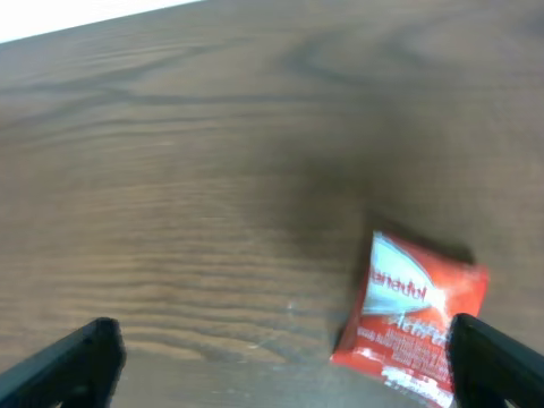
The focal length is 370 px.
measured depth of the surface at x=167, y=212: 315 mm
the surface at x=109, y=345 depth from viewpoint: 90 mm
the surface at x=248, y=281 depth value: 277 mm
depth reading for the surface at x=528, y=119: 261 mm
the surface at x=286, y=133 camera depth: 309 mm
